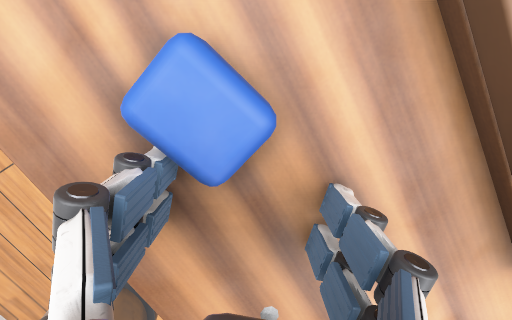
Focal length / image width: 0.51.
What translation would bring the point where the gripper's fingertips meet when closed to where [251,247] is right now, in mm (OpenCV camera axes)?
(3, 27, 24)

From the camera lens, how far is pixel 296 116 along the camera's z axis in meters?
0.144

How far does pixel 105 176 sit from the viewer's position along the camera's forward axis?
0.152 metres

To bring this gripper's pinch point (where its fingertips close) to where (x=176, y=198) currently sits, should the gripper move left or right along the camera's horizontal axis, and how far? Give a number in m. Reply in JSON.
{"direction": "left", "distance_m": 0.041}

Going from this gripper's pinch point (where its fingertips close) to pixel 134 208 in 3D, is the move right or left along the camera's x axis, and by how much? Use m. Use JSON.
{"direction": "left", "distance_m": 0.039}

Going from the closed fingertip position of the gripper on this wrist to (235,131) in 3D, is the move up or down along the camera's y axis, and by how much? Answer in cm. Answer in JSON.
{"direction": "up", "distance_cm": 4.1}

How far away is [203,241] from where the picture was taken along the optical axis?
168 mm

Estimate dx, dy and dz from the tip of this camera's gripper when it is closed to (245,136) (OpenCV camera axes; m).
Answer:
(0.001, -0.039, -0.031)

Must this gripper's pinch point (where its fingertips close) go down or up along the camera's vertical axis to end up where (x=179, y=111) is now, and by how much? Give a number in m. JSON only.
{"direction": "up", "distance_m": 0.049}

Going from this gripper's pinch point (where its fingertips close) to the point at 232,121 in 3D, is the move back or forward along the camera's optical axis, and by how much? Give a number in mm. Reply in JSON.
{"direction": "back", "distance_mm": 33}

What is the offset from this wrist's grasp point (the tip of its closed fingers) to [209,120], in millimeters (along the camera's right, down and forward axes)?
(-14, -45, -33)

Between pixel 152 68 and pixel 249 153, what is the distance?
53mm

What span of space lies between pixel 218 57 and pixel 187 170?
5.2 cm

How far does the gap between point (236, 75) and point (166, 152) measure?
0.150 ft

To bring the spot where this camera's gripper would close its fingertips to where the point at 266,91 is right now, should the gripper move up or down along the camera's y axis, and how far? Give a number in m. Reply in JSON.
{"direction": "up", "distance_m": 0.064}

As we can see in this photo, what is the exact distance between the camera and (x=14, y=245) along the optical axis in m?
1.089

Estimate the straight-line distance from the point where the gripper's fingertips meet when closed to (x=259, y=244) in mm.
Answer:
35

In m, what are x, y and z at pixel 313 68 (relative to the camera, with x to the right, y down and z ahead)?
(0.029, -0.046, 0.137)

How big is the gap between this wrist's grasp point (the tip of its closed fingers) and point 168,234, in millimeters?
55

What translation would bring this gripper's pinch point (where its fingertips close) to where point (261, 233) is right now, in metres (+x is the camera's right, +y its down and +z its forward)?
(0.009, 0.017, 0.021)
